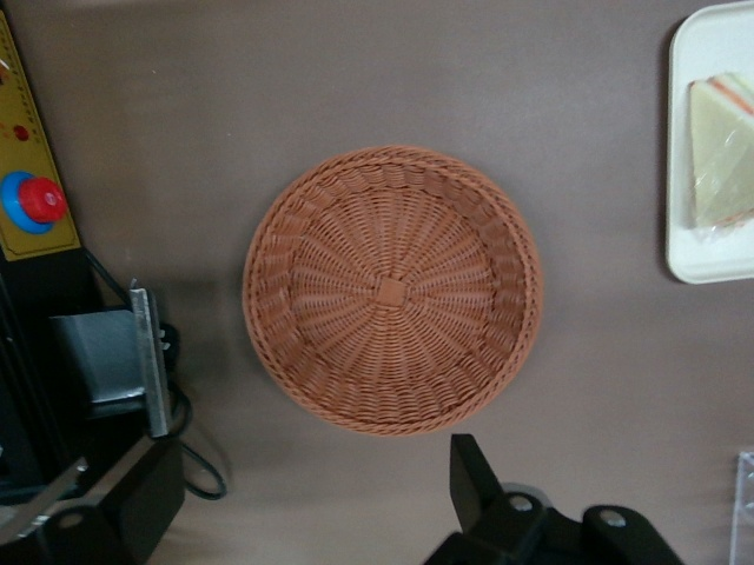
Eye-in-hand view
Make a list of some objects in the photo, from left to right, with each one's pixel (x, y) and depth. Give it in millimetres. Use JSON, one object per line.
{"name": "round wicker basket", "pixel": [389, 290], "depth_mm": 490}
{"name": "white rectangular tray", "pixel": [718, 39], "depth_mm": 438}
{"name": "wrapped sandwich", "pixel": [721, 106], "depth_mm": 448}

